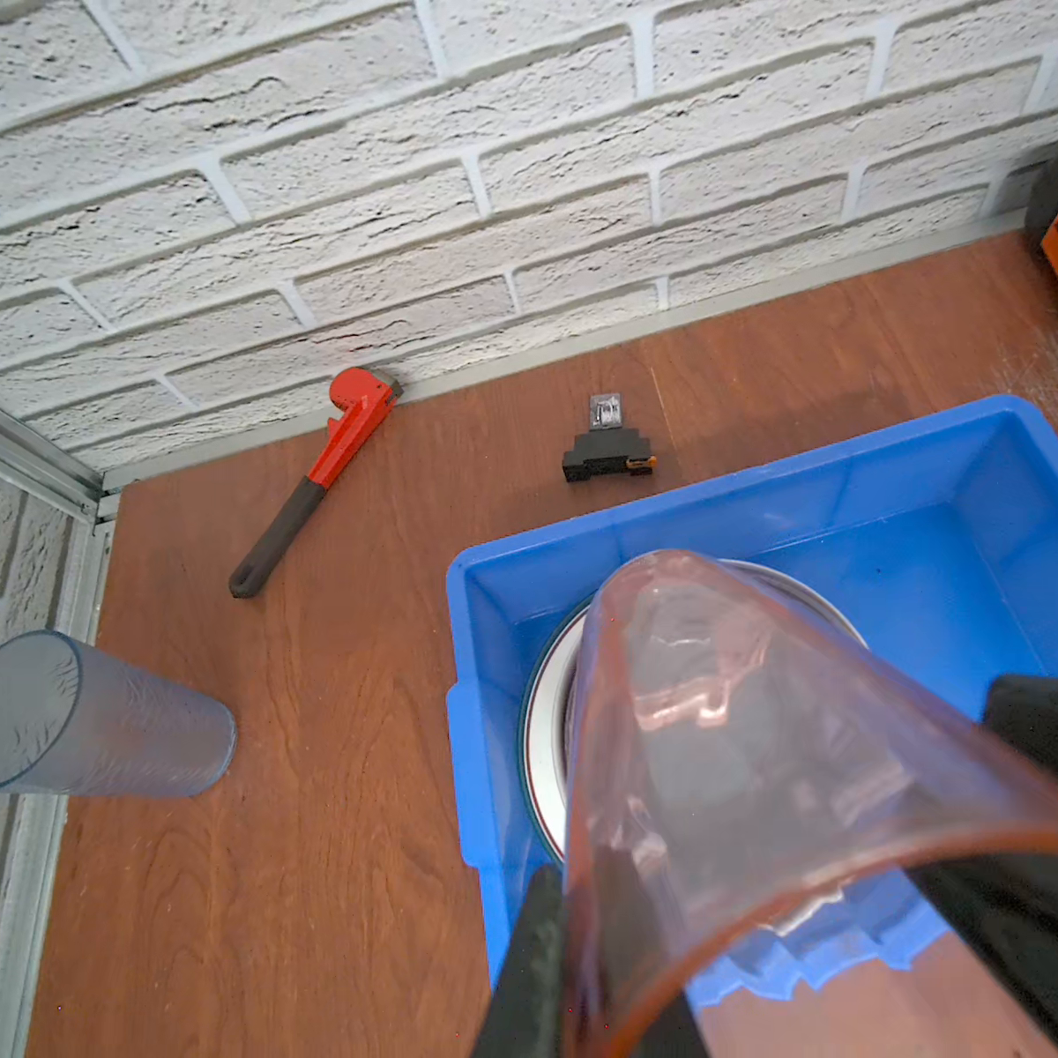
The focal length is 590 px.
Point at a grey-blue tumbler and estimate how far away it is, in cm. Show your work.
Pixel: (77, 725)
Edges: (87, 796), (92, 647)
Apparent size = √((92 − 87)² + (796 − 647)²) = 149 px
Actual size ≈ 8.5 cm
Depth = focal length × actual size / apparent size = 590 × 8.5 / 149 = 33.7 cm
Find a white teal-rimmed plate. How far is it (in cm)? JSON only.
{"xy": [544, 733], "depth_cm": 36.9}
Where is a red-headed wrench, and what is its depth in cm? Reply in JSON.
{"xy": [315, 478], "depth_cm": 52.4}
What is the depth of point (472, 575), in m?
0.371
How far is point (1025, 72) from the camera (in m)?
0.463
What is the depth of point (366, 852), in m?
0.404
